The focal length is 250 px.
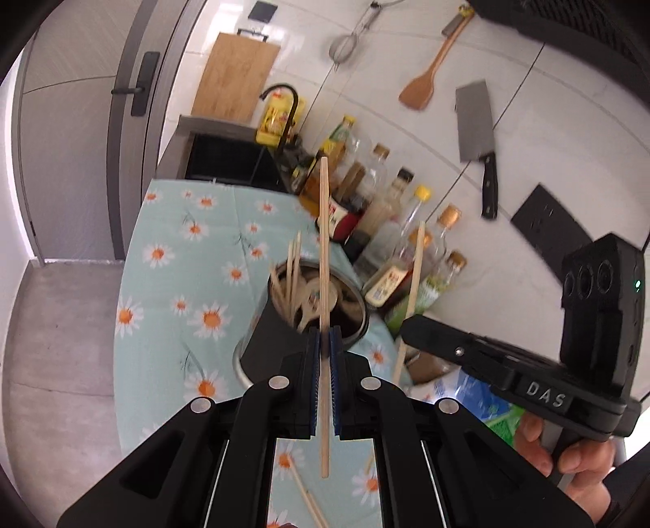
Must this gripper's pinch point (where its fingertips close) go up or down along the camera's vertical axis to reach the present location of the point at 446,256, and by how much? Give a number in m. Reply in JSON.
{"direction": "up", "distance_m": 0.063}

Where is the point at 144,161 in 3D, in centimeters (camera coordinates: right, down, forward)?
(-80.0, -48.6, 80.6)

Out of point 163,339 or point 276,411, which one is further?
point 163,339

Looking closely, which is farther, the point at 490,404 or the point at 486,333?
the point at 486,333

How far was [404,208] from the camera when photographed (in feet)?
1.557

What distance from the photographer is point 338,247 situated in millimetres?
608

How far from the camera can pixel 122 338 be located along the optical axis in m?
0.244

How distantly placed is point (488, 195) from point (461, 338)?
343 mm

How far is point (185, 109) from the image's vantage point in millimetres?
723

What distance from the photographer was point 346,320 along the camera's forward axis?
0.275 m

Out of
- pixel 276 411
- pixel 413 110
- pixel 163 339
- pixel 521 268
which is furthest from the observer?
pixel 413 110

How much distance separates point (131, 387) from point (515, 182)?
63.7cm

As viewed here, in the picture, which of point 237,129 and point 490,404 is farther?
point 237,129

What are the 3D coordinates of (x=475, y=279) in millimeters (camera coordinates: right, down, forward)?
(265, 13, 390)

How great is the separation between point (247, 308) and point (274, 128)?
81.6 cm

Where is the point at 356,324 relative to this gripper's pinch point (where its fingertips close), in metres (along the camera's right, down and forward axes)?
(0.031, 0.020, 0.127)

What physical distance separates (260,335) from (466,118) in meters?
0.515

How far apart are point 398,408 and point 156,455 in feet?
0.236

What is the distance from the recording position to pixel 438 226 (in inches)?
16.06

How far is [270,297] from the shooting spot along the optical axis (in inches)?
8.31

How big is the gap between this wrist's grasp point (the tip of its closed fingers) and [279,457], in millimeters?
232

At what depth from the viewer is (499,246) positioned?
1.154ft

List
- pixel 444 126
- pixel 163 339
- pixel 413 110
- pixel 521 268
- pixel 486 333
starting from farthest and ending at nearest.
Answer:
pixel 413 110
pixel 444 126
pixel 486 333
pixel 521 268
pixel 163 339

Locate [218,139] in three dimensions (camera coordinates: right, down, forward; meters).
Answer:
(-0.419, -0.512, 0.813)

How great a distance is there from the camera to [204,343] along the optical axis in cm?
30.7

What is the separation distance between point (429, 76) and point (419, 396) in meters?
0.681

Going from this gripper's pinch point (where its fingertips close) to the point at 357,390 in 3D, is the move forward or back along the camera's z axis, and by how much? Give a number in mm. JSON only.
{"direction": "back", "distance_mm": 54}
